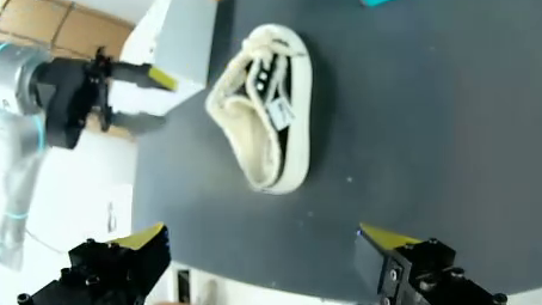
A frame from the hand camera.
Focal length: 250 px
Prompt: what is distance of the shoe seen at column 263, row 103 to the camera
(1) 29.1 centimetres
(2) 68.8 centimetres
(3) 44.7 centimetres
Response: (1)

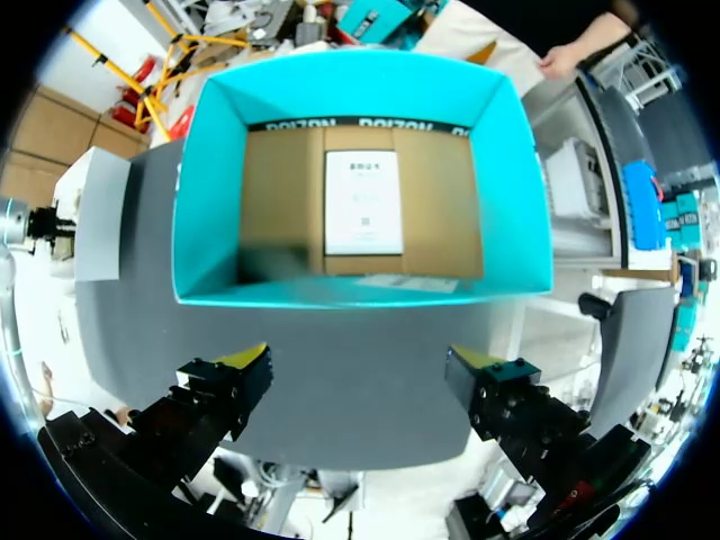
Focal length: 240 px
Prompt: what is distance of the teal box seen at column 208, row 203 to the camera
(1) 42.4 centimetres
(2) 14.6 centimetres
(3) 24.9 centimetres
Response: (3)

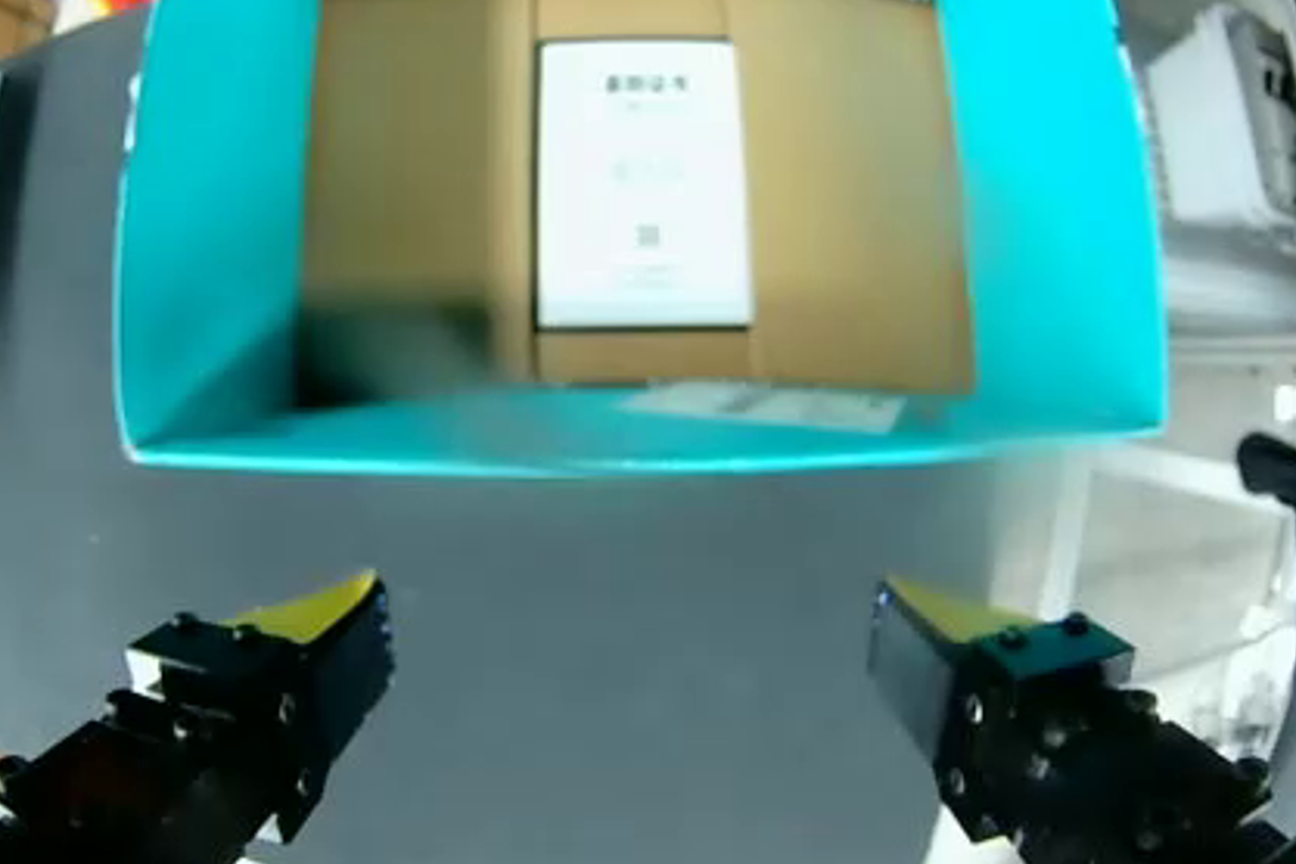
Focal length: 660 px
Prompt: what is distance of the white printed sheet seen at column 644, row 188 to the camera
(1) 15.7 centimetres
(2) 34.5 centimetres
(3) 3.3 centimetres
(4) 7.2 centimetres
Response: (2)

